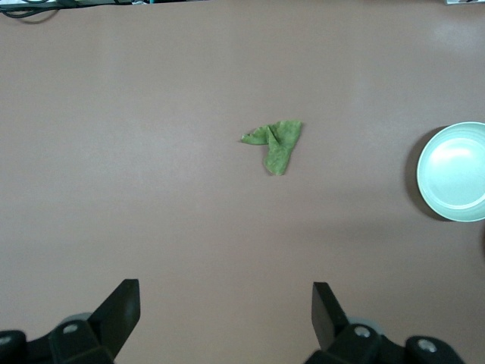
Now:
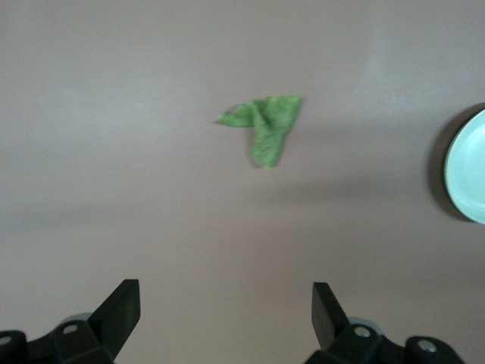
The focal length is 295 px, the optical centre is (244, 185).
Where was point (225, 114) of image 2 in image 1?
[246, 134]
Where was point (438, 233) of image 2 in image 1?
[418, 230]
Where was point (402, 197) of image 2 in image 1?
[386, 200]
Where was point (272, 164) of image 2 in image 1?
[281, 172]
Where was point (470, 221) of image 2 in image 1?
[445, 219]
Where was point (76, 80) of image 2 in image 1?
[140, 111]
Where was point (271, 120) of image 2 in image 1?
[281, 139]
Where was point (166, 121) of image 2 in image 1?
[203, 140]
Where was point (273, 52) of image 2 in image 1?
[281, 91]
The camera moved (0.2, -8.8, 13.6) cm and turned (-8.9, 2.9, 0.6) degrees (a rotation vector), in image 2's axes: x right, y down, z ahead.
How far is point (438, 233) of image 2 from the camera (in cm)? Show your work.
Same point in image 1: (418, 230)
Lens distortion: small
Corrected for the turn = (418, 230) rotated by (8.9, -2.9, -0.6) degrees = (397, 182)
Disparity in y = 182 - 233 = -51 px
Pixels from centre = 182 - 185 = -3 px
Depth = (focal length × move down - pixels from centre × move ahead) / disparity = (295 × (-8.8) - (-3) × 13.6) / (-51) = (-2596 - (-40.8)) / (-51) = -2555.2 / (-51) = 50.1 cm
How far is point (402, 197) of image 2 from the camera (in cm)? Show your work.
Same point in image 1: (386, 200)
Lens distortion: small
Corrected for the turn = (386, 200) rotated by (8.9, -2.9, -0.6) degrees = (369, 153)
Disparity in y = 153 - 197 = -44 px
Pixels from centre = 153 - 185 = -32 px
Depth = (focal length × move down - pixels from centre × move ahead) / disparity = (295 × (-8.8) - (-32) × 13.6) / (-44) = (-2596 - (-435.2)) / (-44) = -2160.8 / (-44) = 49.1 cm
